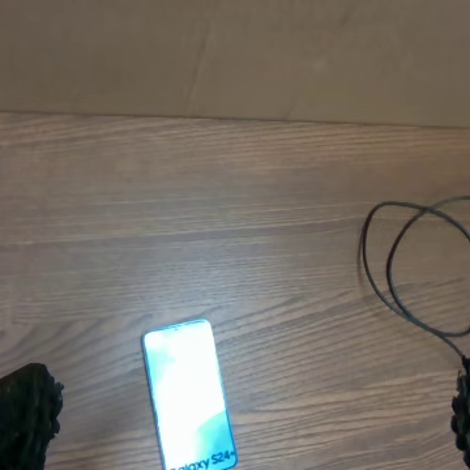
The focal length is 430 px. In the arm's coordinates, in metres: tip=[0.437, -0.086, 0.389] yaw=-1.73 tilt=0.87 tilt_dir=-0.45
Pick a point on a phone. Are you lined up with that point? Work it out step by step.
Phone: at (197, 444)
Spot straight below the gripper: (135, 392)
Gap right in the picture ≈ 0.068 m
Gap up in the picture ≈ -0.051 m
Picture right, in the arm's axes = (cos(yaw), sin(yaw)) = (cos(-1.73), sin(-1.73)) = (-0.159, -0.987)
Picture up, in the arm's axes = (-sin(yaw), cos(yaw)) = (0.987, -0.159)
Move = gap right × picture right + gap up × picture up = 0.068 × (-0.159, -0.987) + (-0.051) × (0.987, -0.159) = (-0.061, -0.059) m
New position = tip + move = (0.437, -0.086) + (-0.061, -0.059) = (0.376, -0.145) m
Distance to move = √((-0.061)² + (-0.059)²) = 0.085 m
Lined up (within 0.02 m)? 0.085 ≥ 0.02, so no
